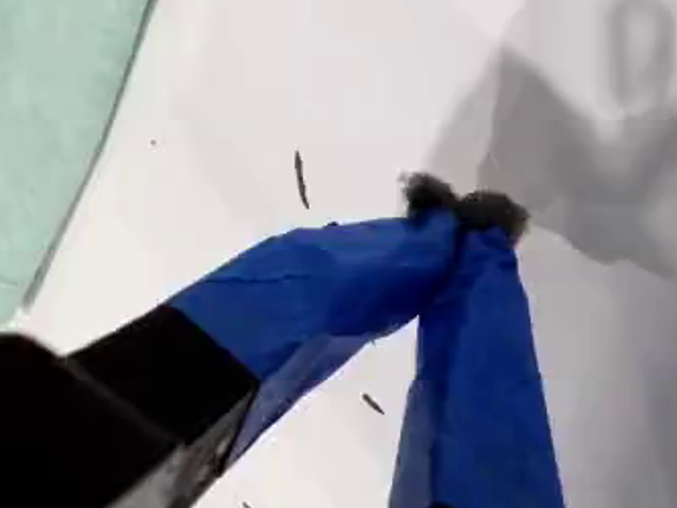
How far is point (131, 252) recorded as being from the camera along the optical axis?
0.273 meters

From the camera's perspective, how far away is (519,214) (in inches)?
7.24

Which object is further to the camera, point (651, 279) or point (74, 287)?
point (74, 287)

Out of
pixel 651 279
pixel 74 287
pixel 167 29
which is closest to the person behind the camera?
pixel 651 279

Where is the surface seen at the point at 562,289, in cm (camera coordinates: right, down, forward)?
(4.1, 0.6, 18.1)

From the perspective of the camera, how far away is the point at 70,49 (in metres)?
0.264

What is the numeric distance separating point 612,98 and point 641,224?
0.022m

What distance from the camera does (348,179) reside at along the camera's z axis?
8.35 inches

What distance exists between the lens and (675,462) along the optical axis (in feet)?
0.564

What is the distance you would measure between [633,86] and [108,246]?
16.3cm

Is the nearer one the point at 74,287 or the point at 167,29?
the point at 167,29

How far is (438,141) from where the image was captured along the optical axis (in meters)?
0.193

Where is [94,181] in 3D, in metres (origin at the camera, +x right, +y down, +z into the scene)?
(-0.065, -0.019, 0.277)

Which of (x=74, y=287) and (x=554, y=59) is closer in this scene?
(x=554, y=59)

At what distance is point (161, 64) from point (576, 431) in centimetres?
13.2

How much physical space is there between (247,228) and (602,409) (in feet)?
0.320

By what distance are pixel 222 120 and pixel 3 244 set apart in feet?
0.345

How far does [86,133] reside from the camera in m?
0.270

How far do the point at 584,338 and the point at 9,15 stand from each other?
0.599 ft

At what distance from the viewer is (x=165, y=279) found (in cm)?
26.5

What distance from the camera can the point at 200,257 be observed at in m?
0.253

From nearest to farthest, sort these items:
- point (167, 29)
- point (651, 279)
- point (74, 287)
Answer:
point (651, 279), point (167, 29), point (74, 287)

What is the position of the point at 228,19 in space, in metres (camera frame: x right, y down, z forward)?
(-0.024, -0.051, 0.226)
